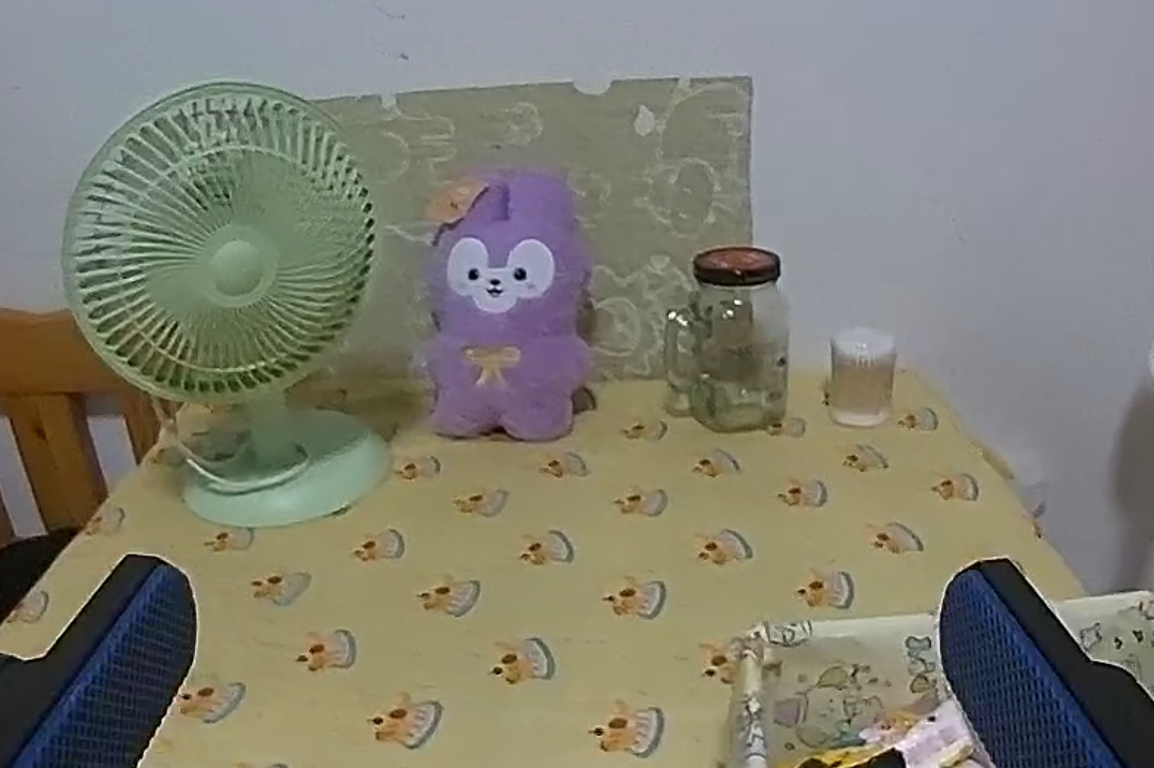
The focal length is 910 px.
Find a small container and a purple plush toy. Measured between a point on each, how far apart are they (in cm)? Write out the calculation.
Small container: at (730, 340), depth ≈ 72.7 cm
Purple plush toy: at (511, 261), depth ≈ 74.9 cm
Offset across the image ≈ 19.1 cm
Depth offset = 74.9 - 72.7 = 2.2 cm
Total distance = sqrt(offset across the image^2 + depth offset^2) = sqrt(19.1^2 + 2.2^2) = 19.2 cm
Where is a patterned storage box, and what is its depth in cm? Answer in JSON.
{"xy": [811, 685], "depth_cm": 35.3}
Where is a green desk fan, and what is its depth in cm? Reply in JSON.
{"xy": [217, 261], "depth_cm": 53.2}
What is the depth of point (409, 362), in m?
0.86
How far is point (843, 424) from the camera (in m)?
0.74
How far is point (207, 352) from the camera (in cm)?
55.4
